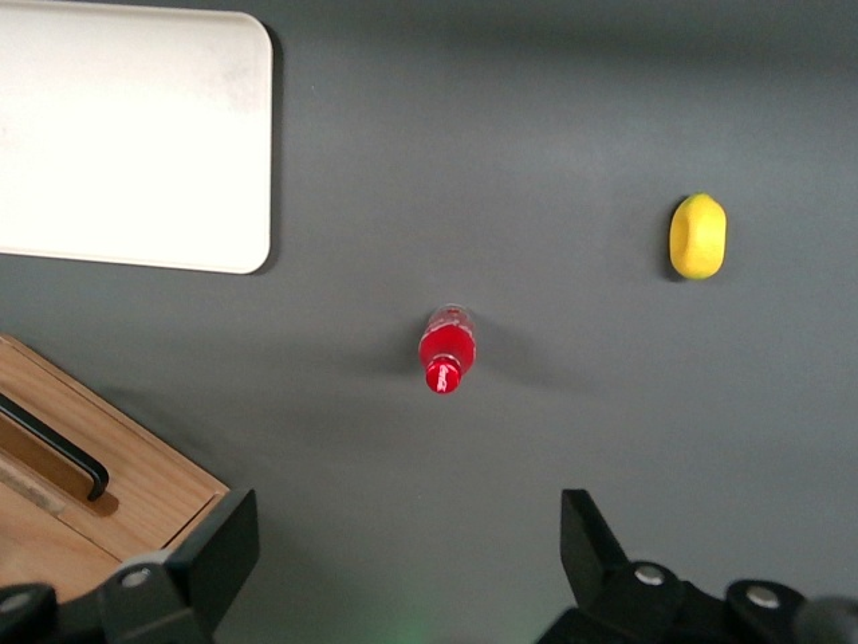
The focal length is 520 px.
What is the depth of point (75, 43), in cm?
55.2
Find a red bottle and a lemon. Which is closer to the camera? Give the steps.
Red bottle: at (445, 352), depth ≈ 43.5 cm
Lemon: at (697, 238), depth ≈ 50.6 cm
Comparison: 43.5 < 50.6
Closer to the camera: red bottle
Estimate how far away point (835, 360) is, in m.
0.567
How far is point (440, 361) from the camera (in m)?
0.411
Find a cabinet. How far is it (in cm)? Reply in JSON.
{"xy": [149, 490], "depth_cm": 56.4}
